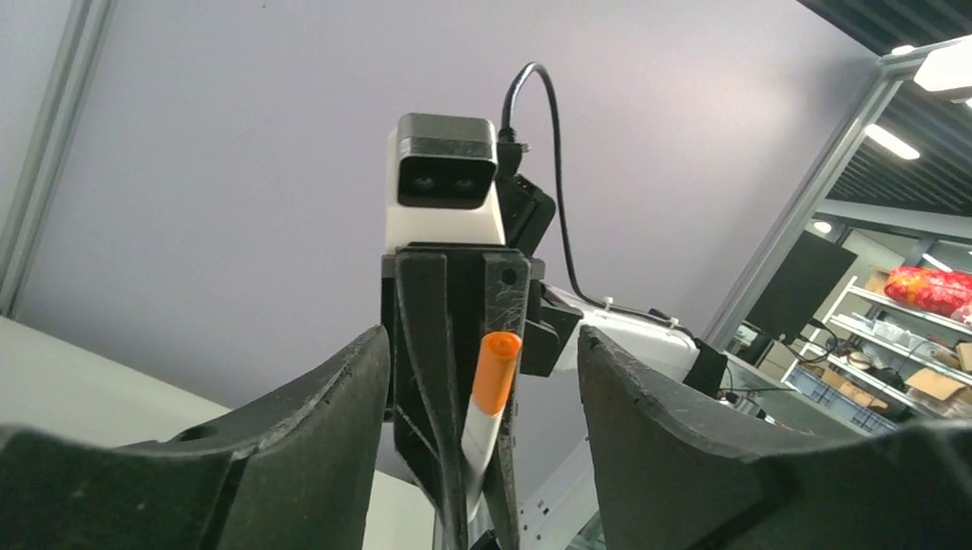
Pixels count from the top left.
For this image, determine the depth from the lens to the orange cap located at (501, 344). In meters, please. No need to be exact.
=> 0.15 m
